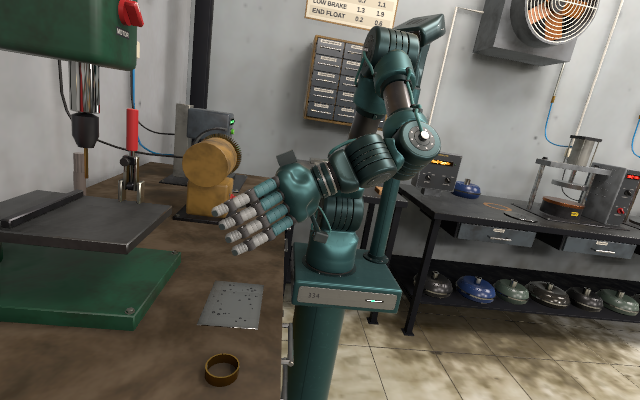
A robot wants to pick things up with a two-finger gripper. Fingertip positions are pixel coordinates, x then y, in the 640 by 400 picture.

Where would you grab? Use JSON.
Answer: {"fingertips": [[217, 397], [224, 370]]}

